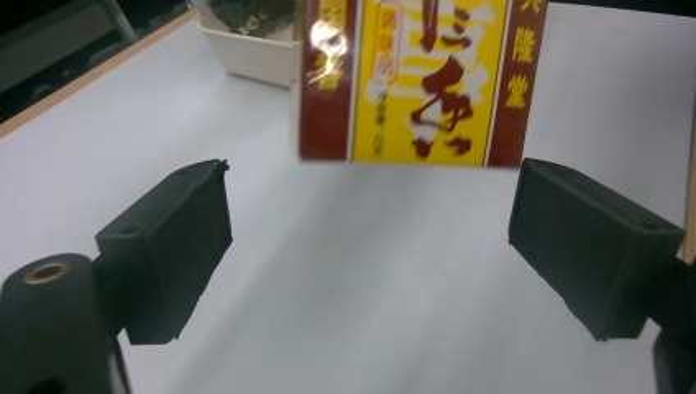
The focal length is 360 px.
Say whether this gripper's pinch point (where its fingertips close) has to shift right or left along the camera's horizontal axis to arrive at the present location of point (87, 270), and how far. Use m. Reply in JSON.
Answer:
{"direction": "left", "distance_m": 0.051}

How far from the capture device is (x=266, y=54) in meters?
0.286

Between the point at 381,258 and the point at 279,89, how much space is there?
194 millimetres

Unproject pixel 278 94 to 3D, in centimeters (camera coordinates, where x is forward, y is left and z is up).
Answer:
(31.5, 6.1, 9.1)

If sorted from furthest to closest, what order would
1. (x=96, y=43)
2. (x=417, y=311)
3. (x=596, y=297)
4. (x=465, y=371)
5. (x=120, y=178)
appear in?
1. (x=96, y=43)
2. (x=120, y=178)
3. (x=417, y=311)
4. (x=465, y=371)
5. (x=596, y=297)

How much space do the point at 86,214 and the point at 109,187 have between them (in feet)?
0.081

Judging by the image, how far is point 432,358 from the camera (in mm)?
164

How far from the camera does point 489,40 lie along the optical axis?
101 mm

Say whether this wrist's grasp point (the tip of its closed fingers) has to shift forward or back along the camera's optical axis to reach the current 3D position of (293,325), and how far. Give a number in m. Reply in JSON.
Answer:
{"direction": "forward", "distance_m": 0.074}

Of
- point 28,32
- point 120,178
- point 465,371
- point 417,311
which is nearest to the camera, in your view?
point 465,371

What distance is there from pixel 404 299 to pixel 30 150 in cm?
34.5

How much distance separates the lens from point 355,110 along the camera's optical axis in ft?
0.336

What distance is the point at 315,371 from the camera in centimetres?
16.6

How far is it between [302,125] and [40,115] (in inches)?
14.98

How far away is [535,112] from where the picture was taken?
263 mm

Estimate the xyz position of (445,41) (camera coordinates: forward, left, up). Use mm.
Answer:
(100, -27, 44)

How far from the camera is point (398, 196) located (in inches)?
8.99

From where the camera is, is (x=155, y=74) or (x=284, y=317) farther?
(x=155, y=74)

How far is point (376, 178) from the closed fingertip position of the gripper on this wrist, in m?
0.133

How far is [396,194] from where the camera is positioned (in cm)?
22.9

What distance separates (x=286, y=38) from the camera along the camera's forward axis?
32.8 cm

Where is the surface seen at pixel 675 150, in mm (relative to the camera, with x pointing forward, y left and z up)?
(226, -209, 30)

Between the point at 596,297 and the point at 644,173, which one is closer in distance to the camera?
the point at 596,297

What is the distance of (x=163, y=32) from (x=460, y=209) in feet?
1.541

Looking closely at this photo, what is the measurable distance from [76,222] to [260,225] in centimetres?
13.5

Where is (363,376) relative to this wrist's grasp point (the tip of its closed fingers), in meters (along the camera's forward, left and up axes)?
(0.055, -0.003, -0.087)

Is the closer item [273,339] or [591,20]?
[273,339]
